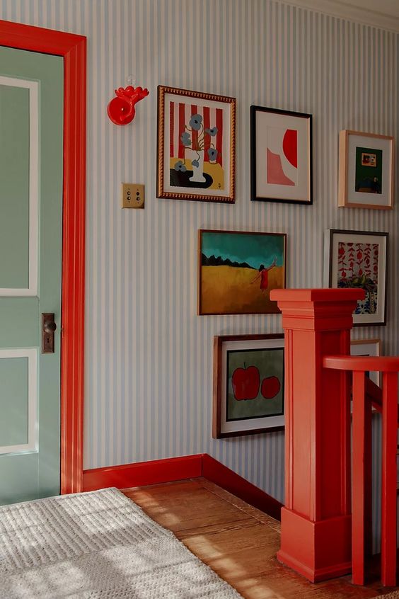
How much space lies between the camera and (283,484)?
3.04 m

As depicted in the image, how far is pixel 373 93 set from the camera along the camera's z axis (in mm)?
3277

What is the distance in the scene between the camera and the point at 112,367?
8.52 feet

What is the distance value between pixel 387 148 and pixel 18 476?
2.52m

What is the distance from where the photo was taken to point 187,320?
2768 millimetres

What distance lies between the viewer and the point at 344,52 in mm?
3170

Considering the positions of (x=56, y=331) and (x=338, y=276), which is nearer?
(x=56, y=331)

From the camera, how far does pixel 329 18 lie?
311 cm

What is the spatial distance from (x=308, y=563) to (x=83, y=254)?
1.48 metres

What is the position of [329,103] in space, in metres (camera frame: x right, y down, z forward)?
(0.69, -1.04, 3.14)

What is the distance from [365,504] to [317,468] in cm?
17

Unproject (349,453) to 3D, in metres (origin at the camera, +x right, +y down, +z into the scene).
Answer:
(0.46, 0.47, 1.79)

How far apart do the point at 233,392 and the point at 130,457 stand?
0.59 meters

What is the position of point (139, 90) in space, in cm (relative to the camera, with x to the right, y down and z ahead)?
(-25, -88, 249)

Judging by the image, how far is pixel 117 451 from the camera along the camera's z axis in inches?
103

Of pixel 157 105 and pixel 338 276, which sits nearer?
pixel 157 105

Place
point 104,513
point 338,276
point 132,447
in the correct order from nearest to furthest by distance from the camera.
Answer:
point 104,513, point 132,447, point 338,276

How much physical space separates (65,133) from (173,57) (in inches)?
25.3

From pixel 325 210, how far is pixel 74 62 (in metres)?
1.46

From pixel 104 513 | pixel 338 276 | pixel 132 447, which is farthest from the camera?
pixel 338 276

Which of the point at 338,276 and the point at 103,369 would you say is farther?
the point at 338,276

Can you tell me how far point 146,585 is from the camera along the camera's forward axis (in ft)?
5.60

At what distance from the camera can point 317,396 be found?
174 centimetres
